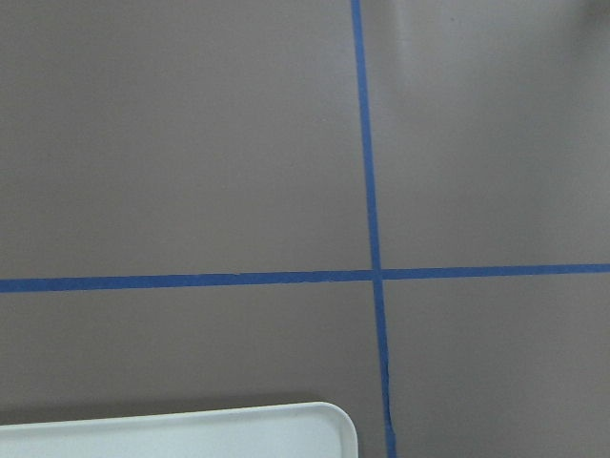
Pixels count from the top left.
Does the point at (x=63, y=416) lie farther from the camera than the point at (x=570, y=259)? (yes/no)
no

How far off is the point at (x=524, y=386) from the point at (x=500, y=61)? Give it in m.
0.358m

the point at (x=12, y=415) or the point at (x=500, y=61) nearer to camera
the point at (x=12, y=415)

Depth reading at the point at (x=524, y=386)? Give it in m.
0.451m

